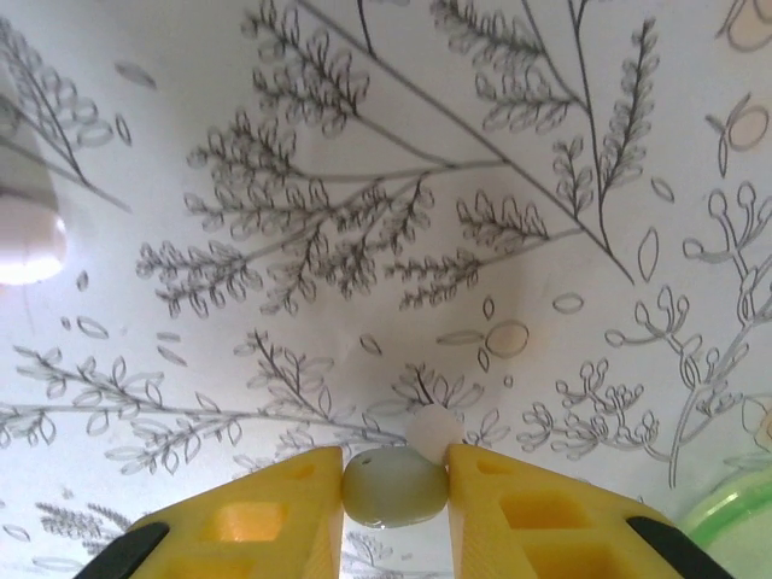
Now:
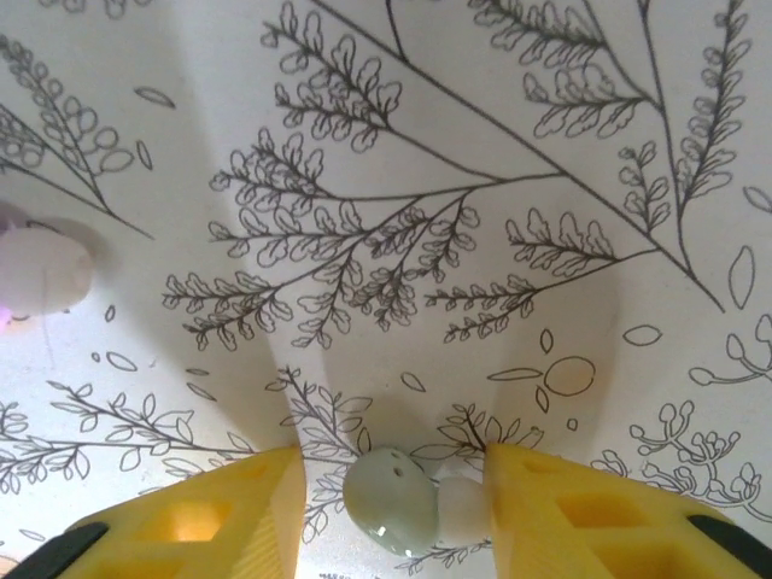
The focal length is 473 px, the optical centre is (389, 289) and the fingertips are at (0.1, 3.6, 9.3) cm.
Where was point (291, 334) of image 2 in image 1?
[260, 302]
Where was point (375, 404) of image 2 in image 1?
[336, 365]
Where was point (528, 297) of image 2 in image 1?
[474, 269]
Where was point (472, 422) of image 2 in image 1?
[422, 381]
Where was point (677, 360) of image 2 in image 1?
[595, 324]
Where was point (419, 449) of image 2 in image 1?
[374, 406]
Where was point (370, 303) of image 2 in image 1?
[335, 274]
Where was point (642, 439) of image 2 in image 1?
[565, 394]
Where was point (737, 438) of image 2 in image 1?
[641, 391]
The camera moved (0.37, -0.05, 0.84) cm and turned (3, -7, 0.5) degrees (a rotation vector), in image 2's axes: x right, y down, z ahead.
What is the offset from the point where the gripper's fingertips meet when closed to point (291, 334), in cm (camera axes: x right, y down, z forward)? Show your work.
Match in image 1: (260, 302)
Lens distortion: small
Corrected for the turn = (260, 302) rotated by (-3, 7, -0.5) degrees = (320, 327)
Parallax in x = 320 - 291 = 29 px
Pixels from centre = 320 - 389 = -69 px
Depth = (focal length * move right - pixels from centre * move ahead) / parallax = (473 * 0.37 - (-69) * 0.84) / 29 = (175.01 - (-57.96)) / 29 = 232.97 / 29 = 8.0 cm
Right of the camera = (x - centre x) * depth / focal length = (291 - 389) * 8.0 / 473 = -1.7 cm
Down from the camera = (y - centre y) * depth / focal length = (334 - 289) * 8.0 / 473 = 0.8 cm
Offset = (right, down, depth) - fingertips = (-1.7, 0.8, 8.0) - (0.1, 3.6, 9.3) = (-1.8, -2.8, -1.3) cm
Between the fingers? no
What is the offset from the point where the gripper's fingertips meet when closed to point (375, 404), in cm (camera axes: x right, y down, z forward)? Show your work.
Match in image 1: (336, 365)
Lens distortion: small
Corrected for the turn = (336, 365) rotated by (-3, 7, -0.5) degrees = (395, 390)
Parallax in x = 395 - 375 = 20 px
Pixels from centre = 395 - 389 = 6 px
Depth = (focal length * move right - pixels from centre * move ahead) / parallax = (473 * 0.37 - 6 * 0.84) / 20 = (175.01 - 5.04) / 20 = 169.97 / 20 = 8.5 cm
Right of the camera = (x - centre x) * depth / focal length = (375 - 389) * 8.5 / 473 = -0.3 cm
Down from the camera = (y - centre y) * depth / focal length = (404 - 289) * 8.5 / 473 = 2.1 cm
Offset = (right, down, depth) - fingertips = (-0.3, 2.1, 8.5) - (0.1, 3.6, 9.3) = (-0.4, -1.5, -0.8) cm
Between the fingers? maybe
